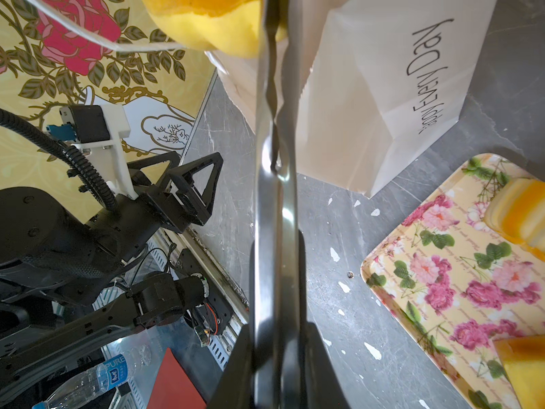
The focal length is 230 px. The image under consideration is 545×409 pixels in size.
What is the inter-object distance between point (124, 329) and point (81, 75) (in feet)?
1.44

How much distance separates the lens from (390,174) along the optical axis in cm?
29.6

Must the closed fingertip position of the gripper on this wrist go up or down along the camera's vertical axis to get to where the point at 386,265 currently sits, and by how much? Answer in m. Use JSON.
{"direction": "down", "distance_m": 0.029}

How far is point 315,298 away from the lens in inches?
15.14

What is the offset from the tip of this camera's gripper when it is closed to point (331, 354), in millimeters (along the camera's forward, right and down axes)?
(273, 94, 173)

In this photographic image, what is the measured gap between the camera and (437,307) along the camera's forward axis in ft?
0.95

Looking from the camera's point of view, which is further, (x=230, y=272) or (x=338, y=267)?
(x=230, y=272)

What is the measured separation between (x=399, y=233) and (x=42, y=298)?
0.40 meters

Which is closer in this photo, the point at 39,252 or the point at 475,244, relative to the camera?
the point at 39,252

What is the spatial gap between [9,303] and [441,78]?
0.38 meters

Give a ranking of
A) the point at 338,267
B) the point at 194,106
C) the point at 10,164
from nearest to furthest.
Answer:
the point at 338,267, the point at 10,164, the point at 194,106

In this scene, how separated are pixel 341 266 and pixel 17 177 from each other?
24.42 inches

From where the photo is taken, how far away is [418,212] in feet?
0.97

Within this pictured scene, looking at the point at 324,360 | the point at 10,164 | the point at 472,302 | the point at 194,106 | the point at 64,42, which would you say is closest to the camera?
the point at 324,360

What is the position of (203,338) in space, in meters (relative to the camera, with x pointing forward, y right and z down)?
(0.508, -0.152, 0.276)

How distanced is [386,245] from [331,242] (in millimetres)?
82

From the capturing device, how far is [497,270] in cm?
26.0

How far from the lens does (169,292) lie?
432 millimetres

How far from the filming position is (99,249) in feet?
0.74

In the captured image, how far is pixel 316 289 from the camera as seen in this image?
1.261 feet

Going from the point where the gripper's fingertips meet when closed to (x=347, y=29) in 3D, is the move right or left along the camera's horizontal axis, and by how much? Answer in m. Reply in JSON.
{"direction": "right", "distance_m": 0.033}

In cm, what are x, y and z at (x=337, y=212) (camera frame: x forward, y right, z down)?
(36.8, 10.5, 1.2)

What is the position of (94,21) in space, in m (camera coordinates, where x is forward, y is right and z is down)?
(0.406, -0.312, -0.298)

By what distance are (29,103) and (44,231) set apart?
15.43 inches

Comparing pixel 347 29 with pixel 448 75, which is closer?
pixel 347 29

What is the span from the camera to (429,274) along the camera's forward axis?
0.30 meters

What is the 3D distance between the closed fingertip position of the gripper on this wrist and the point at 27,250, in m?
0.18
